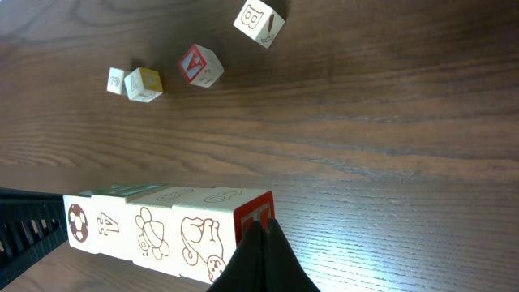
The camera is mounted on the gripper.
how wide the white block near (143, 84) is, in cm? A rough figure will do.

roughly 4 cm

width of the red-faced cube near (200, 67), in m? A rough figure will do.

My estimate is 0.04 m.

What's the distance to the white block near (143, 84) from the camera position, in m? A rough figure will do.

Its depth is about 0.31 m.

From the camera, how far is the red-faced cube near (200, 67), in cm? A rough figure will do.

Approximately 26 cm.

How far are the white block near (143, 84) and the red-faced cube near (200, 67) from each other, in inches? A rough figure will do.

Roughly 3 in in a straight line.

